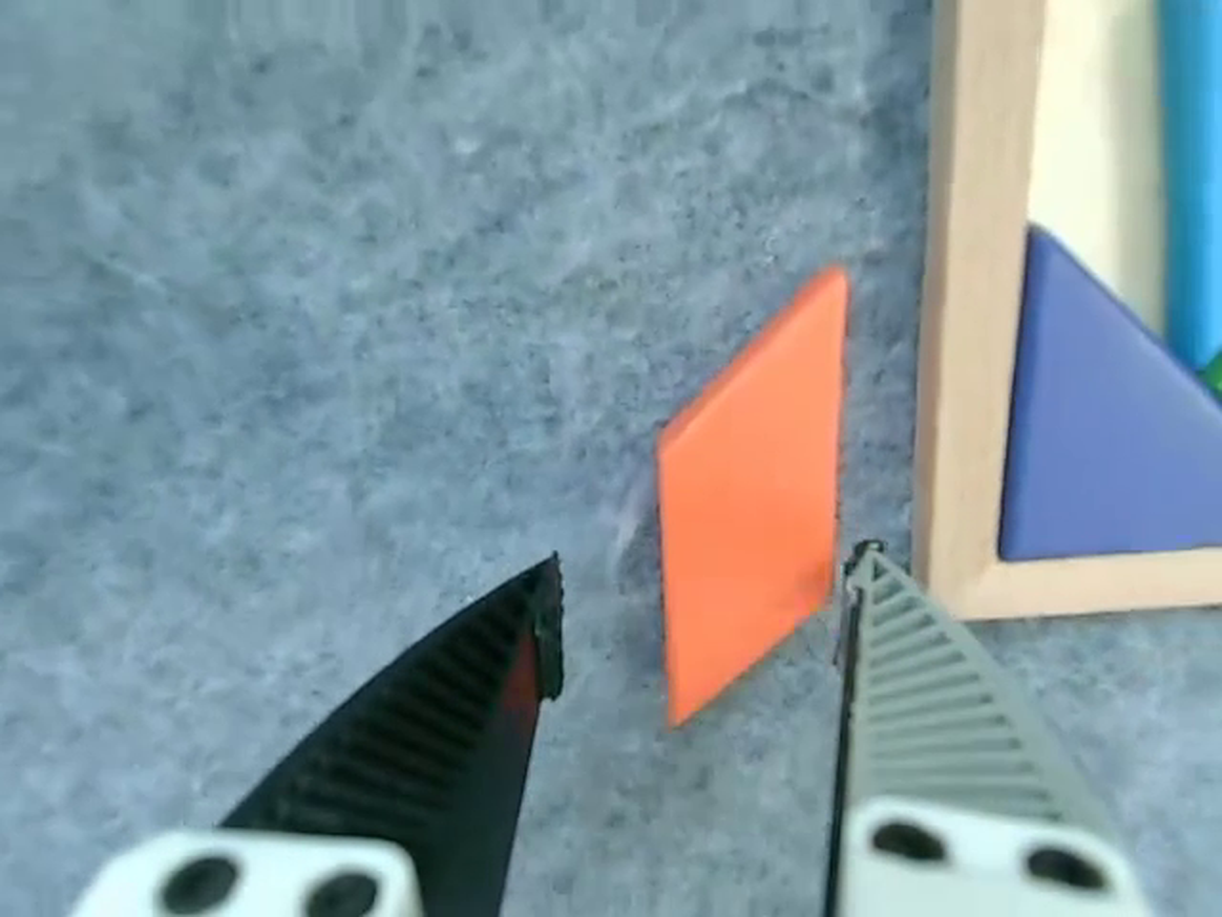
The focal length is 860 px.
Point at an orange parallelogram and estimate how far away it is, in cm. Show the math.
Location: (755, 497)
Edge pixels: (657, 492), (836, 500)
Apparent size = √((836 − 657)² + (500 − 492)²) = 179 px
Real size ≈ 2.6 cm
Depth = focal length × real size / apparent size = 860 × 2.6 / 179 = 12.5 cm
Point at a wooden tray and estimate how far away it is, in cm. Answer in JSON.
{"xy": [972, 287], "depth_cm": 11.1}
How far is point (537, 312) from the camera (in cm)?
12.3
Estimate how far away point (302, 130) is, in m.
0.114
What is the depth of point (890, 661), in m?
0.099
